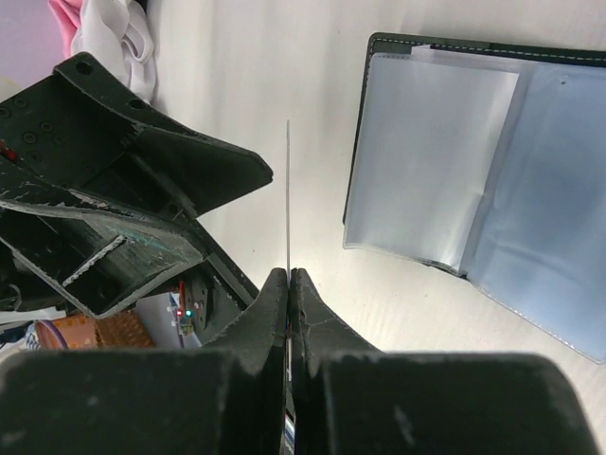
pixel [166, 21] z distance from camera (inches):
19.1
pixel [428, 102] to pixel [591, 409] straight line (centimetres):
14.4
